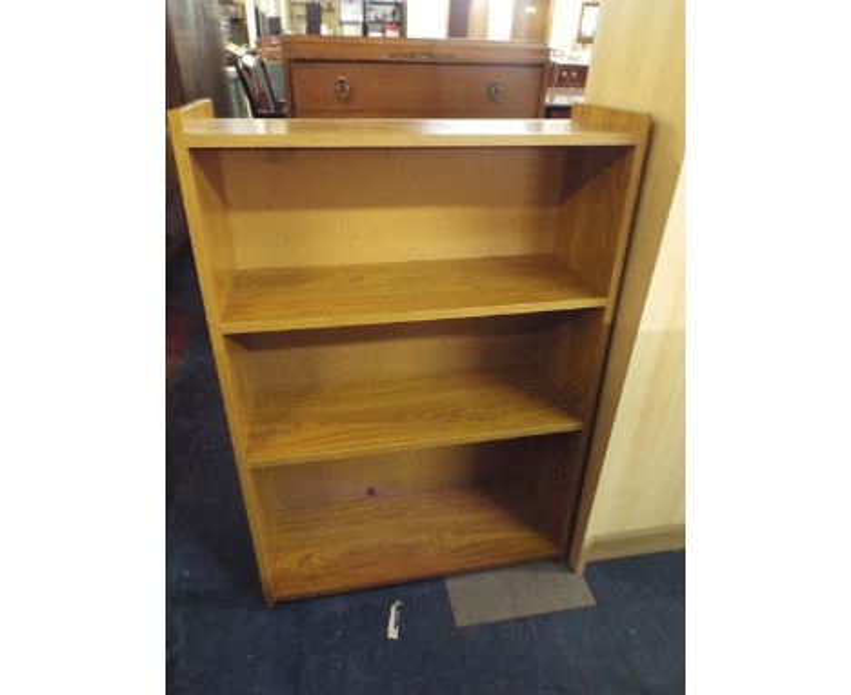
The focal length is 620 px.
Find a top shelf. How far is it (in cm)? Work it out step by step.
Location: (397, 133)
Opposite edges: (182, 133), (640, 137)
Size in pixels = √((640 − 182)² + (137 − 133)²) = 458 px
Actual size ≈ 73.1 cm
Distance = focal length × actual size / size in pixels = 620 × 73.1 / 458 = 99.0 cm
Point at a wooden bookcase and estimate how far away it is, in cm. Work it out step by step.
Location: (410, 330)
Opposite edges: (373, 584), (431, 122)
Size in pixels = √((431 − 373)² + (584 − 122)²) = 466 px
Actual size ≈ 96.9 cm
Distance = focal length × actual size / size in pixels = 620 × 96.9 / 466 = 128.9 cm
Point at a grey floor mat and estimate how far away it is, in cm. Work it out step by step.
Location: (515, 592)
Opposite edges: (450, 599), (588, 586)
Size in pixels = √((588 − 450)² + (599 − 586)²) = 139 px
Actual size ≈ 32.2 cm
Distance = focal length × actual size / size in pixels = 620 × 32.2 / 139 = 143.6 cm
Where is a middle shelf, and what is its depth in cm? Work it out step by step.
Location: (402, 292)
Opposite edges: (228, 302), (602, 295)
Size in pixels = √((602 − 228)² + (302 − 295)²) = 374 px
Actual size ≈ 72.0 cm
Distance = focal length × actual size / size in pixels = 620 × 72.0 / 374 = 119.4 cm
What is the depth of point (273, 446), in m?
1.22
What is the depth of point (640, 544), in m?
1.53
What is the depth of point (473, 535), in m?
1.51
